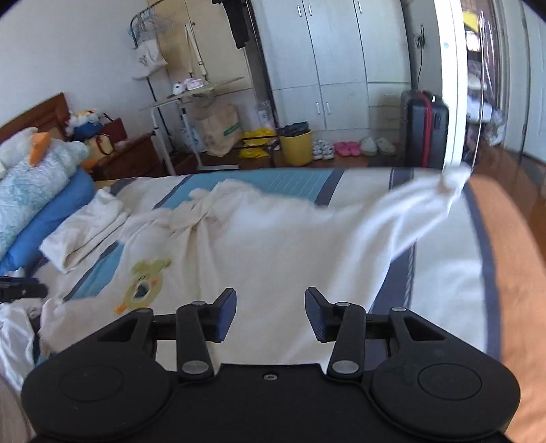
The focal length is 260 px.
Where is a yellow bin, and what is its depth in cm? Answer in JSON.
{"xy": [296, 148], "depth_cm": 157.3}
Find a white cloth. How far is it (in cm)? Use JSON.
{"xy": [89, 225], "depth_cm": 64.2}
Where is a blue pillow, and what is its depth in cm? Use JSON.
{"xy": [78, 193], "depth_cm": 77.4}
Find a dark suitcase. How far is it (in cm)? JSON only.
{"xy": [425, 116], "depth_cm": 87.8}
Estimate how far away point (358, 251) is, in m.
0.387
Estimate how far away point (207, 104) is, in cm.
183.7
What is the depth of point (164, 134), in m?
1.901
